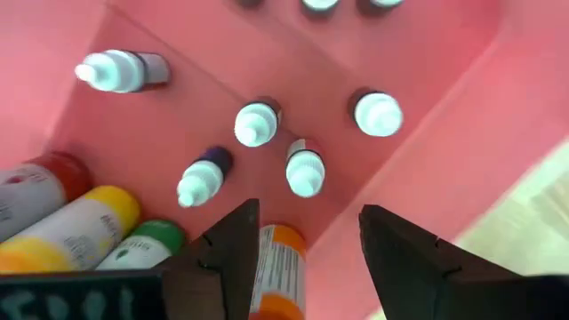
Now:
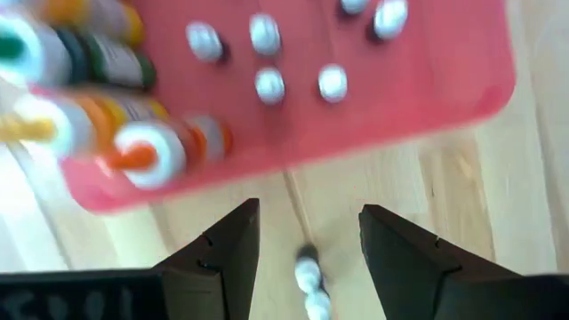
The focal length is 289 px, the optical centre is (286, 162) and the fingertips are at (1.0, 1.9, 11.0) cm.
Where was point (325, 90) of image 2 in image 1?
[373, 132]
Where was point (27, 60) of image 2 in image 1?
out of view
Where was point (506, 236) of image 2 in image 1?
out of view
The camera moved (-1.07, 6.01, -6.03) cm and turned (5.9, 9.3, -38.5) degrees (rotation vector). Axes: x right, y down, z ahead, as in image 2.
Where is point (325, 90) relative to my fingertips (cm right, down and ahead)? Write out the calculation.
Same point in image 1: (373, 132)
Lens distortion: small
With the camera's turn undone = (373, 132) rotated by (-5.9, -9.3, 38.5) degrees = (318, 204)
Shift in y = 204 - 90 = 114 px
Pixels from centre = 204 - 162 = 42 px
Depth = (focal length × move down - pixels from centre × move ahead) / shift = (289 × 6.01 - 42 × (-6.03)) / 114 = (1736.89 - (-253.26)) / 114 = 1990.15 / 114 = 17.5 cm
Right of the camera = (x - centre x) × depth / focal length = (325 - 286) × 17.5 / 289 = 2.4 cm
Down from the camera = (y - centre y) × depth / focal length = (90 - 162) × 17.5 / 289 = -4.4 cm
From the fingertips = (right, down, depth) - fingertips = (2.4, -4.4, 17.5) - (1.0, 1.9, 11.0) = (1.4, -6.3, 6.5) cm
Is that point where the fingertips would close? no
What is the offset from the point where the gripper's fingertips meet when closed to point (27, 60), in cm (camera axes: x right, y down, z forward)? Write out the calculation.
Same point in image 1: out of view, so can't triangulate
Estimated depth ≈ 12.7 cm
Right of the camera ≈ -11.6 cm
Down from the camera ≈ -4.5 cm
From the fingertips = (right, down, depth) - fingertips = (-11.6, -4.5, 12.7) - (1.0, 1.9, 11.0) = (-12.6, -6.4, 1.7) cm
Is that point where the fingertips would close? no
